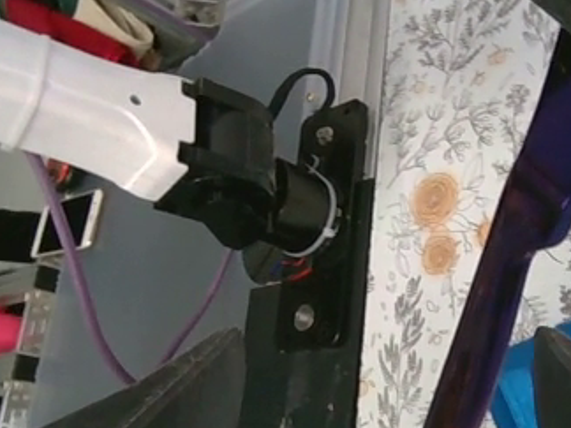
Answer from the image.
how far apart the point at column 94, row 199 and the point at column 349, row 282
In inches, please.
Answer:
Just about 18.0 in.
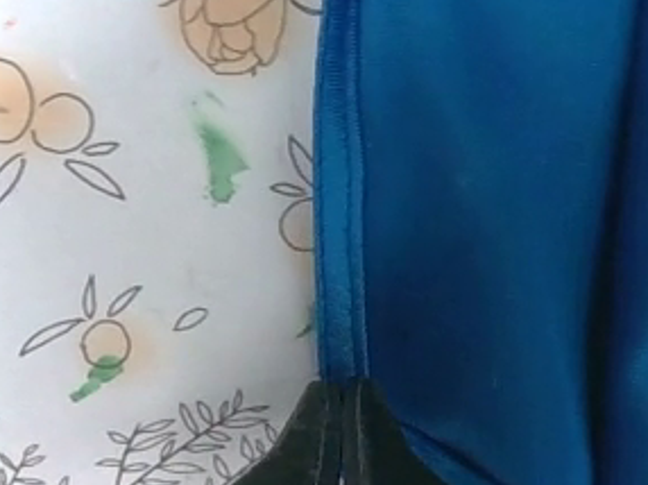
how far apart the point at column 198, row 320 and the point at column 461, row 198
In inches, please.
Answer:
Just about 1.9 in.
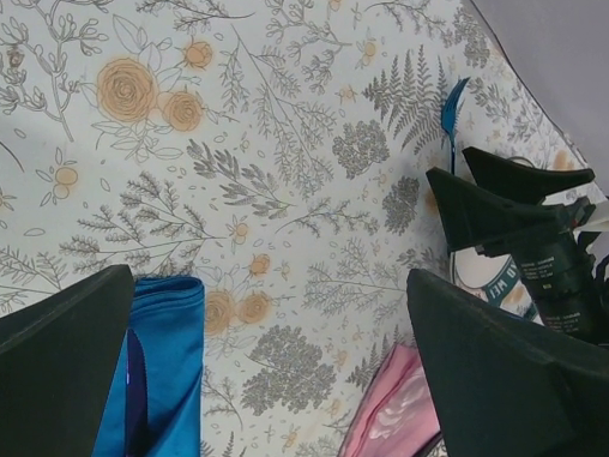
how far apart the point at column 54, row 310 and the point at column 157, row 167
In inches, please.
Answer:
Just about 8.9 in.
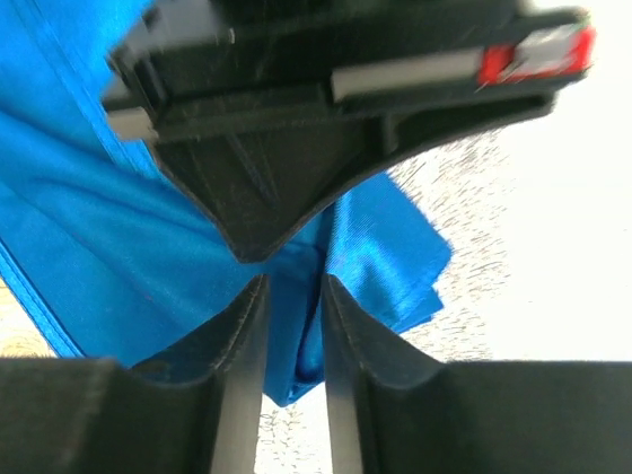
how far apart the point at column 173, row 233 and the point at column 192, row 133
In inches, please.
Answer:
Just about 3.1 in.
